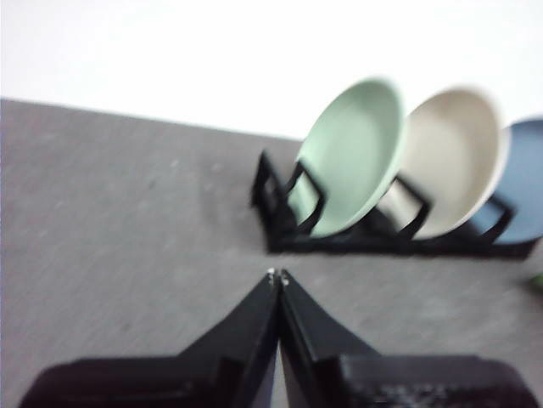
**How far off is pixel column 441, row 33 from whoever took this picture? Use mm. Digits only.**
781

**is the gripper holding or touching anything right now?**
no, the gripper isn't holding or touching anything.

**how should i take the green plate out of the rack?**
pinch it gently by the rim and lift it straight up so it doesn't knock the plate next to it.

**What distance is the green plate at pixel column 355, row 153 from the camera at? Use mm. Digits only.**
483

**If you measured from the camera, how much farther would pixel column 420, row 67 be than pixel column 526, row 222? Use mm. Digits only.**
275

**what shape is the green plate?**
it's round, though it looks like an oval from this angle.

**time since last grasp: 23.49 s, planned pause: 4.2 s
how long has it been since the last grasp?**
23.49 s

